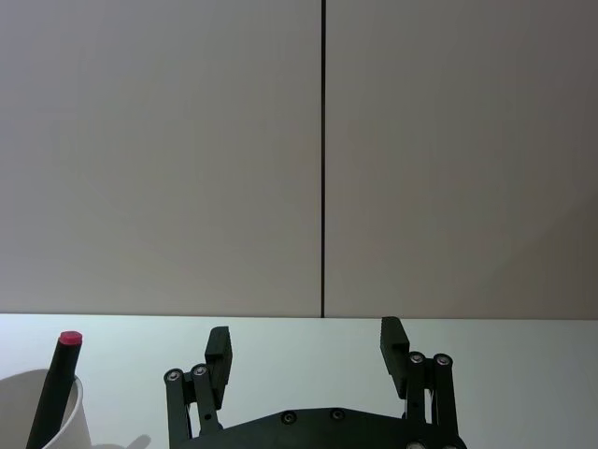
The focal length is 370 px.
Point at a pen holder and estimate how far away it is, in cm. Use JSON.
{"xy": [20, 388], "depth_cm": 27.3}
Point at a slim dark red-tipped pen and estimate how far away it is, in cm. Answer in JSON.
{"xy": [47, 425], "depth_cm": 25.1}
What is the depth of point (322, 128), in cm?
38.5
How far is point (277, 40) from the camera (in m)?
0.351
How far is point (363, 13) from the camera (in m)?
0.336
